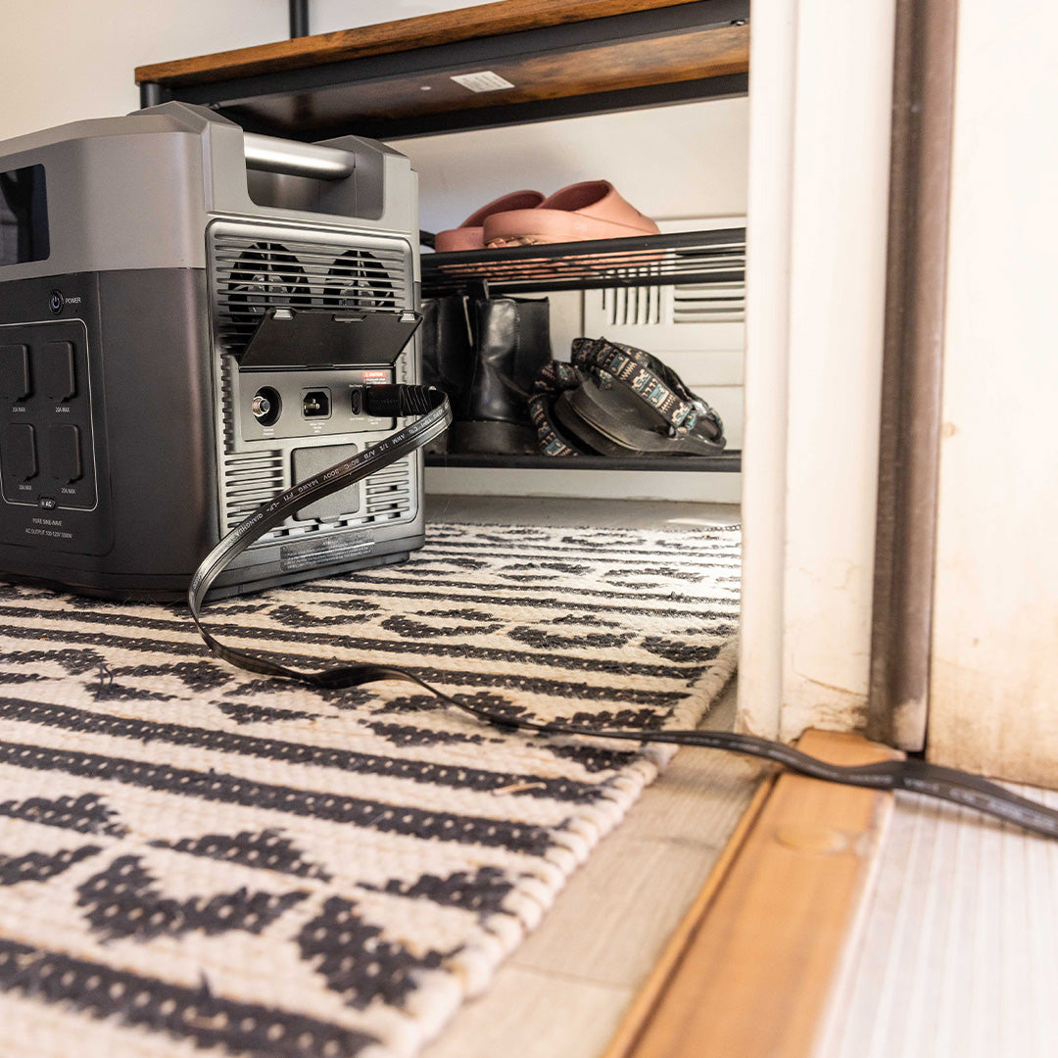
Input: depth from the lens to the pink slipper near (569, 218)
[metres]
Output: 1.49 metres
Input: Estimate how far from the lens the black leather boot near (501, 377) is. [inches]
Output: 62 inches
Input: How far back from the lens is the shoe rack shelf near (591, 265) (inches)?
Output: 62 inches
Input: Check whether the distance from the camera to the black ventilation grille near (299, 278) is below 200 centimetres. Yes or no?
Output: Yes
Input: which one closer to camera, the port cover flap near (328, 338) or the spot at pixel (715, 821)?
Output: The spot at pixel (715, 821)
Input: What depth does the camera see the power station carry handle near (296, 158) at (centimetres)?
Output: 117 centimetres
